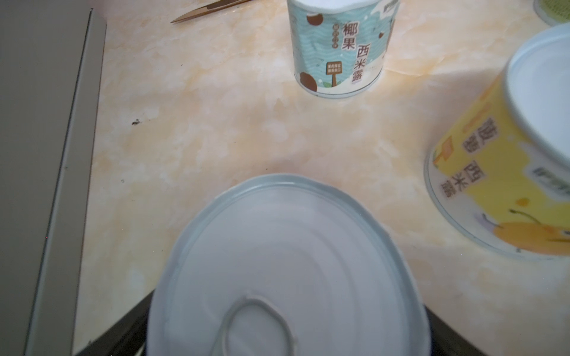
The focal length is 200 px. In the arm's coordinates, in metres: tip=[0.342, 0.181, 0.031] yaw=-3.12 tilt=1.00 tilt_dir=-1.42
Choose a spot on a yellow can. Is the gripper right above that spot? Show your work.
Yellow can: pixel (497, 165)
Where the gripper would land: (282, 283)
Gap right in the image ≈ 0.088 m
Gap up in the image ≈ 0.032 m
Image right, in the arm's axes = (cos(yaw), sin(yaw)) = (cos(-3.12), sin(-3.12)) = (-1.000, -0.022)
Image up, in the arm's axes = (-sin(yaw), cos(yaw)) = (0.022, -1.000)
Move = gap right · image right + gap up · image up = 0.088 · (-1.000, -0.022) + 0.032 · (0.022, -1.000) = (-0.087, -0.034) m
Goal = tip + move = (0.342, 0.181) + (-0.087, -0.034) = (0.255, 0.147) m
Length of the move = √((-0.087)² + (-0.034)²) = 0.093 m
Lined up (within 0.02 m)? 0.093 ≥ 0.02, so no
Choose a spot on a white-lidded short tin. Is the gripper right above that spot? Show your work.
White-lidded short tin: pixel (341, 31)
Where the gripper would land: (282, 283)
Gap right in the image ≈ 0.050 m
Gap up in the image ≈ 0.123 m
Image right, in the arm's axes = (cos(yaw), sin(yaw)) = (cos(-3.12), sin(-3.12)) = (-1.000, -0.022)
Image up, in the arm's axes = (-sin(yaw), cos(yaw)) = (0.022, -1.000)
Move = gap right · image right + gap up · image up = 0.050 · (-1.000, -0.022) + 0.123 · (0.022, -1.000) = (-0.047, -0.124) m
Goal = tip + move = (0.342, 0.181) + (-0.047, -0.124) = (0.295, 0.057) m
Length of the move = √((-0.047)² + (-0.124)²) = 0.133 m
Lined up (within 0.02 m)? 0.133 ≥ 0.02, so no
